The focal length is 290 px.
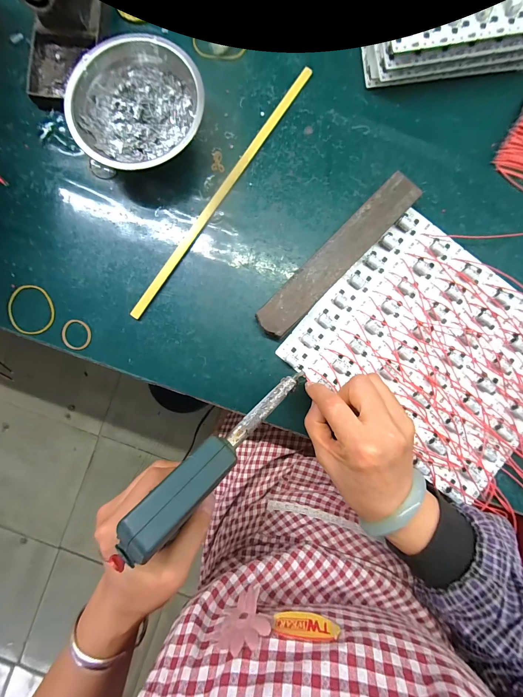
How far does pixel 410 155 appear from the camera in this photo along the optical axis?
0.991ft

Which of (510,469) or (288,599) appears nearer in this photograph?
(288,599)

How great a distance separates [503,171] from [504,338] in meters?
0.175

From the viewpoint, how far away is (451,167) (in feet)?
0.995

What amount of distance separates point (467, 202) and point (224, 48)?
303 millimetres

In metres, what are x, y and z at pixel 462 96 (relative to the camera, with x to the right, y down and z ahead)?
(0.212, -0.265, 0.307)

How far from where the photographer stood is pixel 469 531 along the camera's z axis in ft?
0.798

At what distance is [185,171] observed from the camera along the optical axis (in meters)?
0.307

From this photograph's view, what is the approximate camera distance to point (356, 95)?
309 millimetres

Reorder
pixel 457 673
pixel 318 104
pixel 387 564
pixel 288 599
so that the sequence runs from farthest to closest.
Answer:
pixel 318 104
pixel 387 564
pixel 288 599
pixel 457 673

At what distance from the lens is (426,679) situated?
6.17 inches

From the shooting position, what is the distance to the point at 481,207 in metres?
0.303

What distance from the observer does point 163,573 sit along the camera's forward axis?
205mm

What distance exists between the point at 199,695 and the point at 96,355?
0.876 feet

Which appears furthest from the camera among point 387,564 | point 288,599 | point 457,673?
point 387,564

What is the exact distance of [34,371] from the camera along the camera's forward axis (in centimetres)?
97.1

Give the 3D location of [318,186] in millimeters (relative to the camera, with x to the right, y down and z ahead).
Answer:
(59, -169, 305)

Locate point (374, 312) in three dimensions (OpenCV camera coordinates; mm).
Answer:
(114, -36, 294)

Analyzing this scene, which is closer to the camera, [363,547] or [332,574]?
[332,574]

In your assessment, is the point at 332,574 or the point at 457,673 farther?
the point at 332,574

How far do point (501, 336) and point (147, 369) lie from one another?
0.355 metres

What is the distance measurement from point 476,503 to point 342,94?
1.438ft

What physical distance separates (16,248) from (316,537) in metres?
0.430
